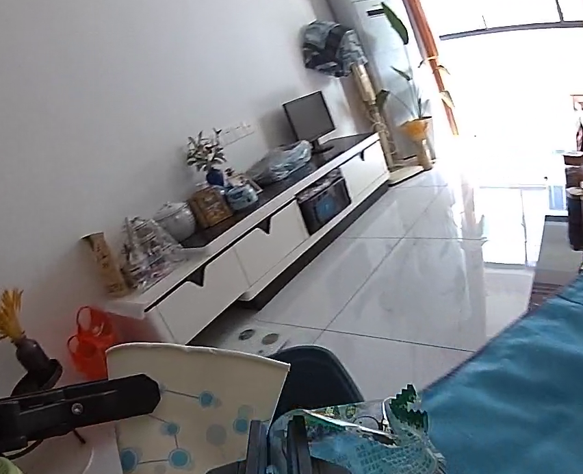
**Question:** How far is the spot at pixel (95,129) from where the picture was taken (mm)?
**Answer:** Around 1645 mm

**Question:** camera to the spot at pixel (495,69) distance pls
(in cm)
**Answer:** Around 308.0 cm

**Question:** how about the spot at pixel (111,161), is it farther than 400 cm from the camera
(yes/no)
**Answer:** No

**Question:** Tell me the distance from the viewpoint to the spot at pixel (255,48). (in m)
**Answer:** Around 2.399 m

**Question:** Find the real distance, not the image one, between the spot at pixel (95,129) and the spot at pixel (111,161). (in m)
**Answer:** Around 0.169 m

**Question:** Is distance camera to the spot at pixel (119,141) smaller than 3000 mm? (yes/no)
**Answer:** Yes

